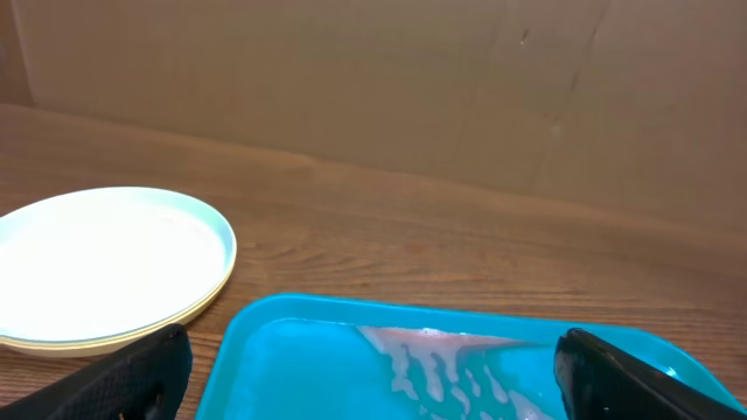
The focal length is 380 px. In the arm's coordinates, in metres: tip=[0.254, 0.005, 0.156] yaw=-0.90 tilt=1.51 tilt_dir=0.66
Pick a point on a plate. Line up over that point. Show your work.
Plate: pixel (118, 254)
Going straight down, the gripper lands: below the image
Error right in the image: about -0.195 m
Error up in the image: about 0.200 m
Image right, in the arm's axes = (cos(yaw), sin(yaw)) = (cos(-0.90), sin(-0.90)) = (0.622, -0.783)
Image up, in the arm's axes = (-sin(yaw), cos(yaw)) = (0.783, 0.622)
Move = error right * image right + error up * image up = -0.195 * (0.622, -0.783) + 0.200 * (0.783, 0.622) = (0.035, 0.277) m
Target = tip + move = (0.254, 0.005) + (0.035, 0.277) = (0.289, 0.282) m
Distance to move = sqrt(0.035^2 + 0.277^2) = 0.279 m
Already lined up (within 0.02 m)? 0.279 >= 0.02, so no
